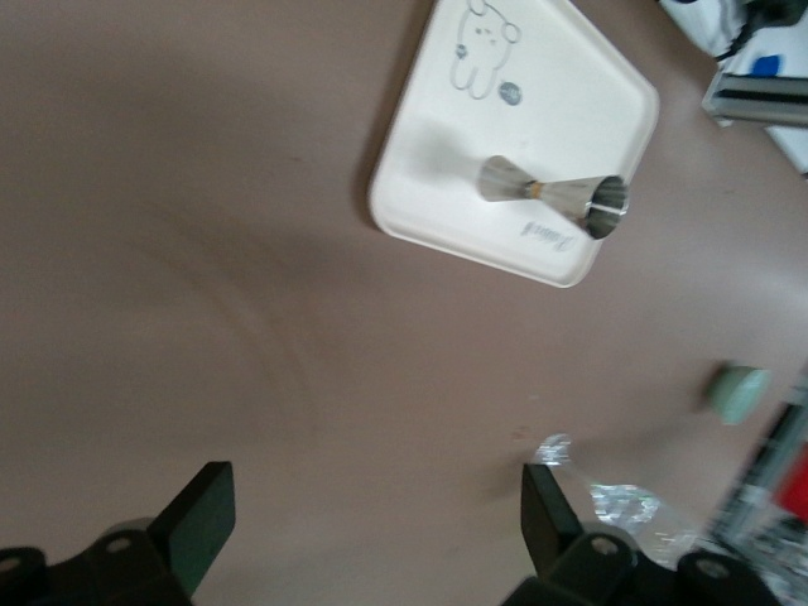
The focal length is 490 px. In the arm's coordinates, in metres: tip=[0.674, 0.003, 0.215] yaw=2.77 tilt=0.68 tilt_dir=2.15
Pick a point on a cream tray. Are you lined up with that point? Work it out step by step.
Cream tray: pixel (429, 191)
Where the gripper would land, going straight down: (209, 283)
Offset right in the picture ≈ 0.180 m
Offset up in the picture ≈ 0.036 m
Picture right, in the arm's axes = (cos(yaw), sin(yaw)) = (cos(2.77), sin(2.77)) = (-0.932, 0.363)
Picture up, in the arm's axes = (-sin(yaw), cos(yaw)) = (-0.363, -0.932)
Move = offset right * picture right + offset up * picture up = 0.180 * (-0.932, 0.363) + 0.036 * (-0.363, -0.932) = (-0.181, 0.032) m
Goal = tip + move = (0.674, 0.003) + (-0.181, 0.032) = (0.493, 0.035) m
Distance to move = sqrt((-0.181)^2 + 0.032^2) = 0.184 m
Lined up (within 0.02 m)? 0.184 >= 0.02, so no
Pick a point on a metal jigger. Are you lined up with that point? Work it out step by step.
Metal jigger: pixel (556, 196)
Where the gripper would land, going straight down: (209, 283)
Offset right in the picture ≈ 0.239 m
Offset up in the picture ≈ 0.039 m
Picture right, in the arm's axes = (cos(yaw), sin(yaw)) = (cos(2.77), sin(2.77)) = (-0.932, 0.363)
Picture up, in the arm's axes = (-sin(yaw), cos(yaw)) = (-0.363, -0.932)
Move = offset right * picture right + offset up * picture up = 0.239 * (-0.932, 0.363) + 0.039 * (-0.363, -0.932) = (-0.237, 0.050) m
Goal = tip + move = (0.674, 0.003) + (-0.237, 0.050) = (0.437, 0.053) m
Distance to move = sqrt((-0.237)^2 + 0.050^2) = 0.242 m
Lined up (within 0.02 m)? 0.242 >= 0.02, so no
